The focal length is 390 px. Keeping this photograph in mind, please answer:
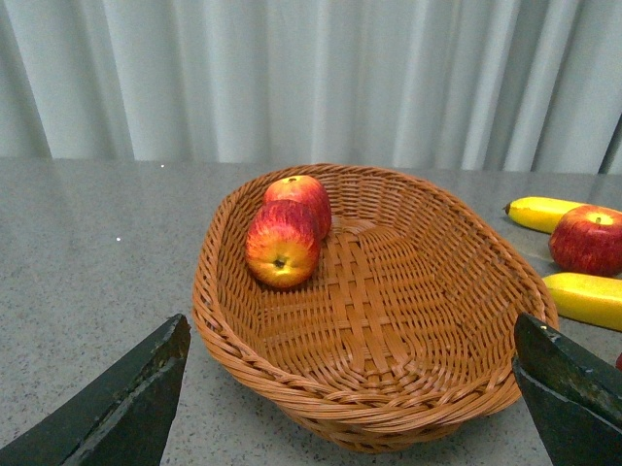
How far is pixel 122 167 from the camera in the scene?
64.0cm

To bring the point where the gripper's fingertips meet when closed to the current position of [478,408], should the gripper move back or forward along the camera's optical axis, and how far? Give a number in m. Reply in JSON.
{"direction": "forward", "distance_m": 0.076}

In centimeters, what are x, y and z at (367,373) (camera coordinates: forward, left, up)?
(26.0, -3.8, -9.0)

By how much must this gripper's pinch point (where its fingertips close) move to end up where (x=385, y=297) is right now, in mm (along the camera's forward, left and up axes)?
(235, -56, -30)

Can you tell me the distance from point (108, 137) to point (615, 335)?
0.780 m

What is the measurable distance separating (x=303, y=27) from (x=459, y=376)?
21.06 inches

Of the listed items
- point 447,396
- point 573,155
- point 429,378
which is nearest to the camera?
point 447,396

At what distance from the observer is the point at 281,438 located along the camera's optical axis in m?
0.233

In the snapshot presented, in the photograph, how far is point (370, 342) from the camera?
287 mm

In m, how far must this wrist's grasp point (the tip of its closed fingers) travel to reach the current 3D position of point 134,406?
0.052

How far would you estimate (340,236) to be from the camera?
1.377 feet

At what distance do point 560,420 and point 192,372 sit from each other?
0.242 m

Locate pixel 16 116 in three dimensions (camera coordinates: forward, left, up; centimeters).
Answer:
(65.2, 50.0, 20.9)

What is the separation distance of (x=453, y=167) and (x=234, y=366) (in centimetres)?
60.5

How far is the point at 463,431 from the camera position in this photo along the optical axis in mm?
238

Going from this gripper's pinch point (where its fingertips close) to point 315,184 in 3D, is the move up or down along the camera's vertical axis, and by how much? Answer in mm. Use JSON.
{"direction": "up", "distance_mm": 74}

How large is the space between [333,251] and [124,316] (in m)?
0.201

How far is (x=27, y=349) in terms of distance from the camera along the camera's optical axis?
0.951ft

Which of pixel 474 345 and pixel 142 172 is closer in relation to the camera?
pixel 474 345

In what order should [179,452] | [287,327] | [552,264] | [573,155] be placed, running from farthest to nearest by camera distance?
1. [573,155]
2. [552,264]
3. [287,327]
4. [179,452]

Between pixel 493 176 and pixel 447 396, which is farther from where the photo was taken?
pixel 493 176

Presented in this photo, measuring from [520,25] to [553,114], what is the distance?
161 mm

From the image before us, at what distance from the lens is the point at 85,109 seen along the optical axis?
652mm

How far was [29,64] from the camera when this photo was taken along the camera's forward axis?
0.597m

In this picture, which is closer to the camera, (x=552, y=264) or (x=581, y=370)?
(x=581, y=370)

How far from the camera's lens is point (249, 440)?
0.760ft

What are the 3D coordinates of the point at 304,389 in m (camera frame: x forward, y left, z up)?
(0.186, 0.003, -0.073)
